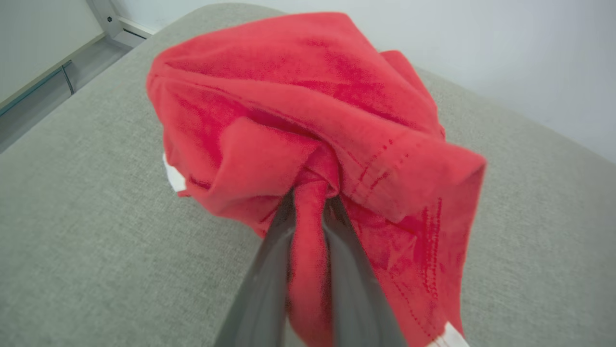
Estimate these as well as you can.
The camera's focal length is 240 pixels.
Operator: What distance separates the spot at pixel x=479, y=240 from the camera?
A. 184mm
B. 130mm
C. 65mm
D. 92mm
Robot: B. 130mm
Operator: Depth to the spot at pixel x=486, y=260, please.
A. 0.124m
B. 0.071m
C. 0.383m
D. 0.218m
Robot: A. 0.124m
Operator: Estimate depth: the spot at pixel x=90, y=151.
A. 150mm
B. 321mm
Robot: A. 150mm
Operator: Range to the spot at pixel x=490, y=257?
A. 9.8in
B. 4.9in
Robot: B. 4.9in
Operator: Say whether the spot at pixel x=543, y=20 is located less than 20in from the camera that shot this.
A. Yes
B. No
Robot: A. Yes
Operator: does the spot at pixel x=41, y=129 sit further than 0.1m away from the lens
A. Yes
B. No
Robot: A. Yes
